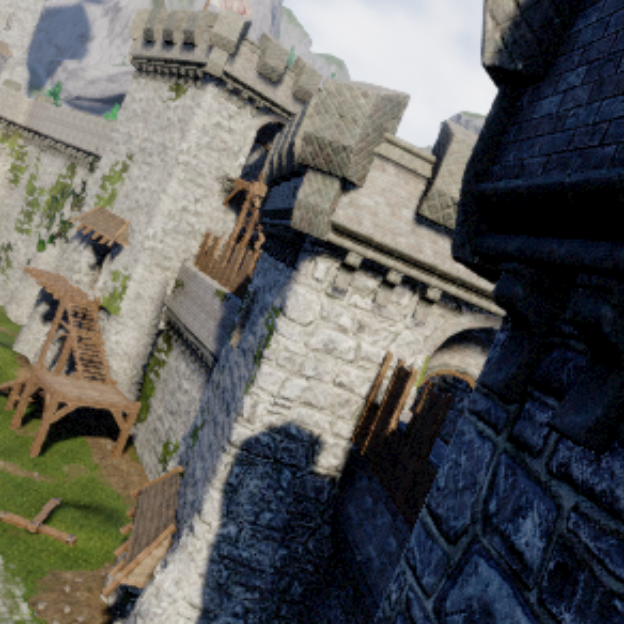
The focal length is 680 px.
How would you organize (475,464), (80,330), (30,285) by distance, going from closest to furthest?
(475,464) < (80,330) < (30,285)

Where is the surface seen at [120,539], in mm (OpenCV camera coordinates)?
(-7436, 9136, 28316)

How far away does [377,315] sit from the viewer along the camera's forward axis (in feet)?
50.8

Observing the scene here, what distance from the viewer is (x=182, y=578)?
15542 millimetres

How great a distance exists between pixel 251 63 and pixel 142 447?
70.2 feet

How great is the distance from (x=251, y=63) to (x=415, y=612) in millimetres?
37276

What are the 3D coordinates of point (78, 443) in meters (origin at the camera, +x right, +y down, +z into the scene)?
(-11.35, 6.59, 35.70)

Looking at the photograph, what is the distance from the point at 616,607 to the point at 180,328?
114 ft

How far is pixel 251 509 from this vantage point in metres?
15.5

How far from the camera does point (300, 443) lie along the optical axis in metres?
15.6

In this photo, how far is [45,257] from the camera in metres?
54.5

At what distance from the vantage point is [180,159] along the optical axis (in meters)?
38.4

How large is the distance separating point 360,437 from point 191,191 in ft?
87.9

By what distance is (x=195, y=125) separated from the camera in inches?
1505

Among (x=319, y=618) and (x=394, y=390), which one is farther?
(x=319, y=618)

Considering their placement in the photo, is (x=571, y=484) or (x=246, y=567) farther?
(x=246, y=567)

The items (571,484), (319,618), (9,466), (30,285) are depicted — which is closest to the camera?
(571,484)

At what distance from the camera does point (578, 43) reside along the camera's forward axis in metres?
4.38

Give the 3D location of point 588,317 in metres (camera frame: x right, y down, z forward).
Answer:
(1.41, 0.03, 3.31)

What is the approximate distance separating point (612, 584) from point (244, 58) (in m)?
38.4

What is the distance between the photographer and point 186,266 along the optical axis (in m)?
39.2

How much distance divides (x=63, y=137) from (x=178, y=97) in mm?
21791

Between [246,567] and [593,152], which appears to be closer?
[593,152]
